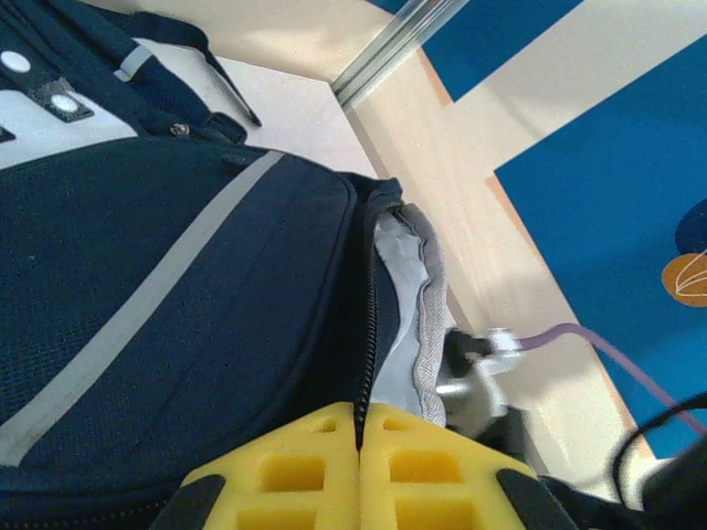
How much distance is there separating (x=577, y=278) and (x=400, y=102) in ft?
1.153

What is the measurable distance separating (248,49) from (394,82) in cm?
22.9

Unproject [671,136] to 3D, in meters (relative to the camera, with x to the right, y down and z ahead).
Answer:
(0.349, -0.139, 0.474)

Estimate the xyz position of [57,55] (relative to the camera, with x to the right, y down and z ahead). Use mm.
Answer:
(-202, -141, 293)

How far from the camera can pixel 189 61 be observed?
1.457ft

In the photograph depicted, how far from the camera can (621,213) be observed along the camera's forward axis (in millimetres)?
513

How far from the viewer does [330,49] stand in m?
0.594

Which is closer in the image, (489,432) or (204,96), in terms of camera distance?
(489,432)

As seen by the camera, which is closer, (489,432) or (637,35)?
(489,432)

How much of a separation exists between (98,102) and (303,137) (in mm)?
268

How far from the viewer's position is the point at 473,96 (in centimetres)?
58.5

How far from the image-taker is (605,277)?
53.3 centimetres

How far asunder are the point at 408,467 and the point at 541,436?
0.636 m

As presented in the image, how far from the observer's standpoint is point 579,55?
0.509 m

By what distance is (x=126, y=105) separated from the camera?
0.309 m

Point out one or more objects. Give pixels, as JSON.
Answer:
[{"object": "backpack", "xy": [166, 331]}]

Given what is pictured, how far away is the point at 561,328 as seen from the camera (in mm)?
568
